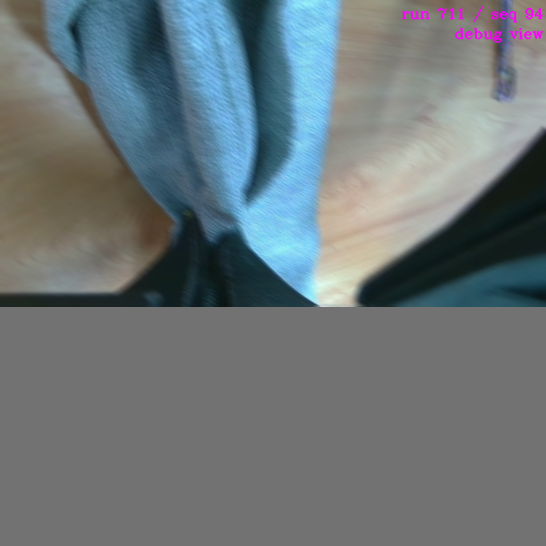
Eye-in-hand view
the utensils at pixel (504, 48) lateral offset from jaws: Right by 197 mm
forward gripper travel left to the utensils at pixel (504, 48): 158 mm
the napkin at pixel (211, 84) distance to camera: 101 mm
